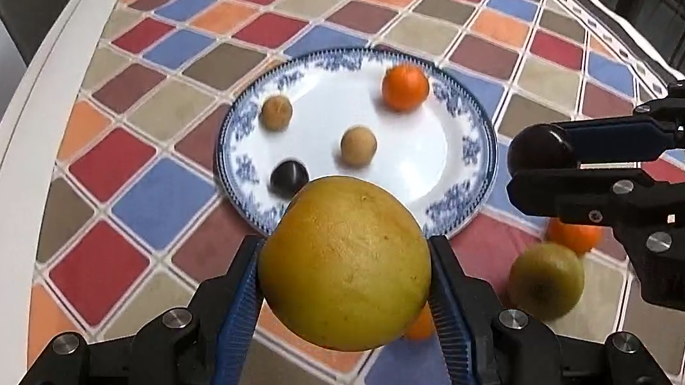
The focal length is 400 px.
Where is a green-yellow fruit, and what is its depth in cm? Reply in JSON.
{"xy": [546, 277], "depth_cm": 19.5}
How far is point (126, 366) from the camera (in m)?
0.06
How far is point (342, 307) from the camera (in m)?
0.09
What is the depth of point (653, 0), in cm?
110.0
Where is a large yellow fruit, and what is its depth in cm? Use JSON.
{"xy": [347, 259], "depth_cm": 9.0}
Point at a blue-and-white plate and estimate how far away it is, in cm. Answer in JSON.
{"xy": [436, 152], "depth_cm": 30.8}
